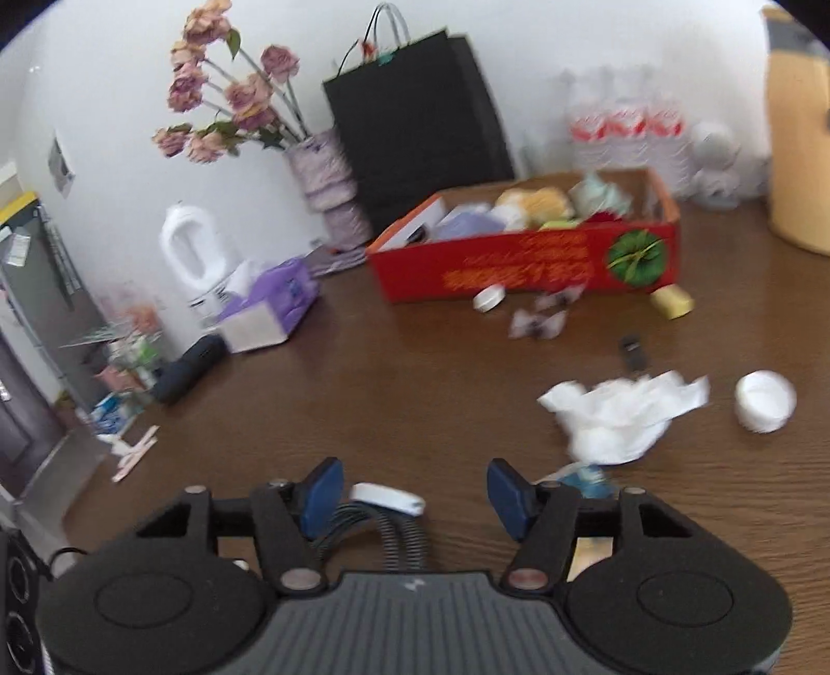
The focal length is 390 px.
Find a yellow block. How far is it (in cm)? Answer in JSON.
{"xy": [672, 304], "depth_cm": 26.8}
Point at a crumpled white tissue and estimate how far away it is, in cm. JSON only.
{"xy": [623, 410], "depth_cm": 19.0}
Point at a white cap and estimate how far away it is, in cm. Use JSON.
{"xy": [489, 297], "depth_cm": 36.9}
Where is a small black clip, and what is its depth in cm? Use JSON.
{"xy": [633, 353], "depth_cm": 25.8}
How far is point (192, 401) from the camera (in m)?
0.460
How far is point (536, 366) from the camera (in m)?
0.289
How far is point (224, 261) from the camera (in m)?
0.551
